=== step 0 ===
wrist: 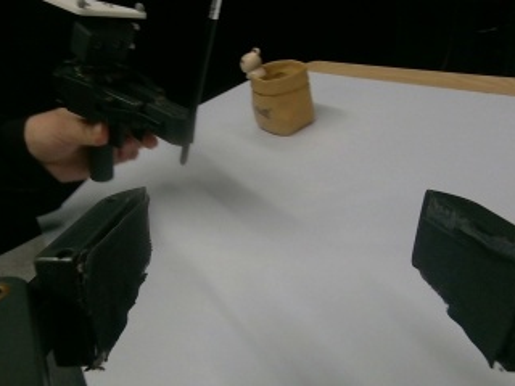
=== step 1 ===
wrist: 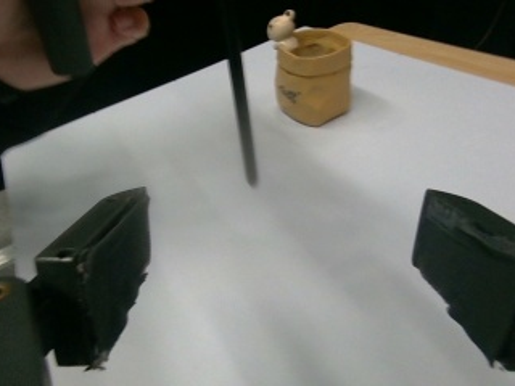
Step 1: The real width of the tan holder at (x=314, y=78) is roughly 0.074 metres.
